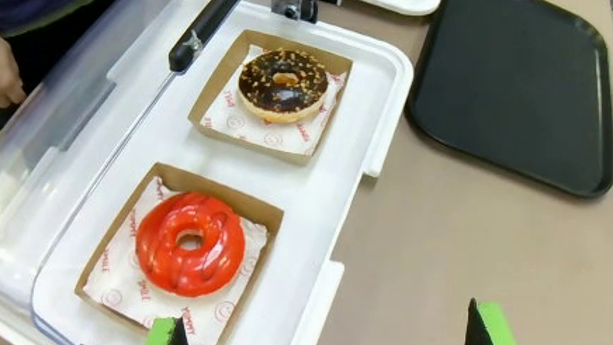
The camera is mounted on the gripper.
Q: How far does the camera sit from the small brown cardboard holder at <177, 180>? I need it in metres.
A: Approximately 0.455 metres.
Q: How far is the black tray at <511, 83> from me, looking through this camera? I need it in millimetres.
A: Estimated at 589 millimetres.
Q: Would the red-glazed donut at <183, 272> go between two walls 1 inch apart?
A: nope
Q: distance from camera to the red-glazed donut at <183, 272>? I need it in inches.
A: 15.5 inches or so.
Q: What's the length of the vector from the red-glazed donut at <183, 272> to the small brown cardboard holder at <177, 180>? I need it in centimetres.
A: Just about 9.5 centimetres.
